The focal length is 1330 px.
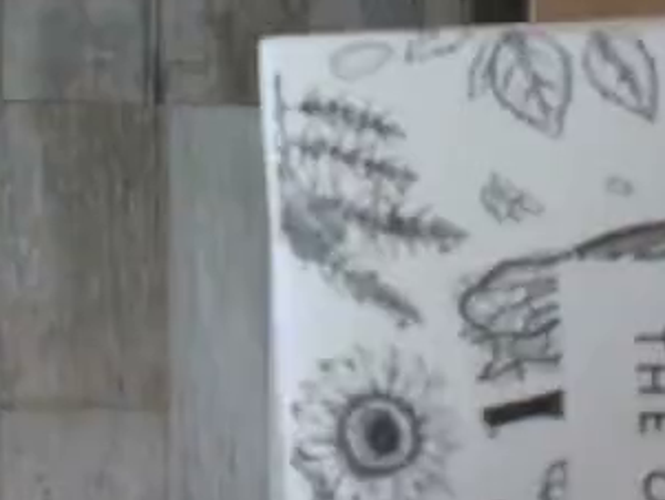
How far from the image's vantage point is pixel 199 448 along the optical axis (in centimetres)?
42.7

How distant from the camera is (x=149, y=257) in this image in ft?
1.384

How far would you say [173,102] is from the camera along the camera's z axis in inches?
16.52

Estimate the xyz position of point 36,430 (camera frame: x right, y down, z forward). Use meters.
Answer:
(-0.094, 0.057, 0.421)

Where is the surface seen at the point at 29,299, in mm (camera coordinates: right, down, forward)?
(-96, 16, 418)

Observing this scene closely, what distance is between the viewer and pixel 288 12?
422mm

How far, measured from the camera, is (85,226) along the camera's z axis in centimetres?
41.9

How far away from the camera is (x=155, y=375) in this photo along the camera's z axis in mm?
424

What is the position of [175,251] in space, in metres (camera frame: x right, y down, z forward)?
(-0.050, 0.000, 0.423)

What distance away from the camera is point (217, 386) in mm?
426

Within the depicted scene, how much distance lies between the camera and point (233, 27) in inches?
16.56

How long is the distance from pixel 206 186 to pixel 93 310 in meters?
0.053

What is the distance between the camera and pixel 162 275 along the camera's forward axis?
42.3 centimetres

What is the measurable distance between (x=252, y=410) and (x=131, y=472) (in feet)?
0.142
